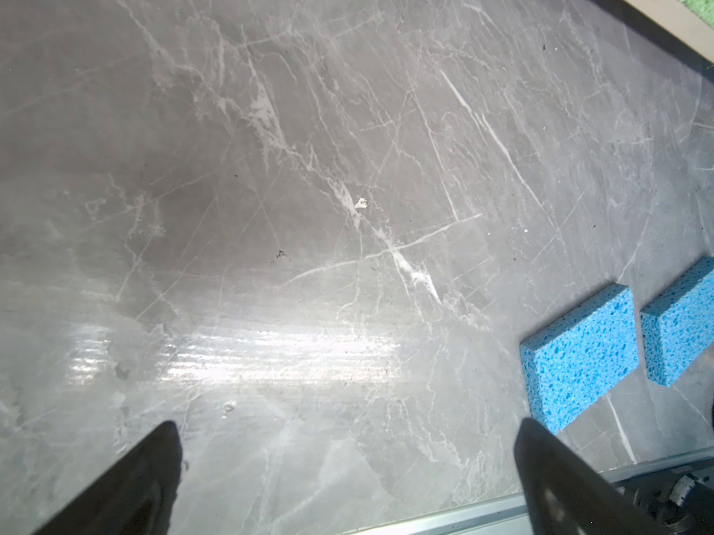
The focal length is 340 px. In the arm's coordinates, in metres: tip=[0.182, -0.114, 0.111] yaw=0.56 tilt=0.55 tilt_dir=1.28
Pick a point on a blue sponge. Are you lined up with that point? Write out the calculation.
Blue sponge: pixel (581, 355)
Going straight down, the gripper lands at: (273, 325)
Offset right in the picture ≈ 0.239 m
Offset up in the picture ≈ -0.053 m
Picture right, in the arm's axes = (cos(yaw), sin(yaw)) = (cos(0.56), sin(0.56)) = (0.847, 0.531)
Picture up, in the arm's axes = (-sin(yaw), cos(yaw)) = (-0.531, 0.847)
Move = offset right * picture right + offset up * picture up = 0.239 * (0.847, 0.531) + (-0.053) * (-0.531, 0.847) = (0.231, 0.082) m
New position = tip + move = (0.182, -0.114) + (0.231, 0.082) = (0.413, -0.032) m
Length of the move = sqrt(0.231^2 + 0.082^2) = 0.245 m
Lined up (within 0.02 m)? 0.245 >= 0.02, so no
